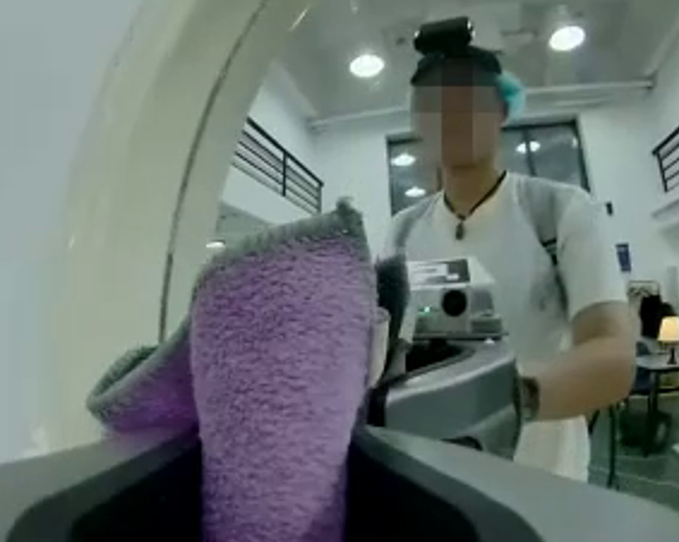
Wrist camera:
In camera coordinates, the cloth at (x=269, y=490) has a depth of 8.3 cm.
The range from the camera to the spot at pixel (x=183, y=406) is 9.6 cm.
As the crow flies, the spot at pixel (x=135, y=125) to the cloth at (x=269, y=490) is 14.7 cm.
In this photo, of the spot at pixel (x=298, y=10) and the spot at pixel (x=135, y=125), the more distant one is the spot at pixel (x=298, y=10).
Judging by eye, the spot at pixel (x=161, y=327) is 15.3 cm from the camera.
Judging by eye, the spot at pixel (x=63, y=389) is 13.2 cm from the camera.
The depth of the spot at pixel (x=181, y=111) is 14.7 cm.
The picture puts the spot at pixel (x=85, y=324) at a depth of 13.7 cm.
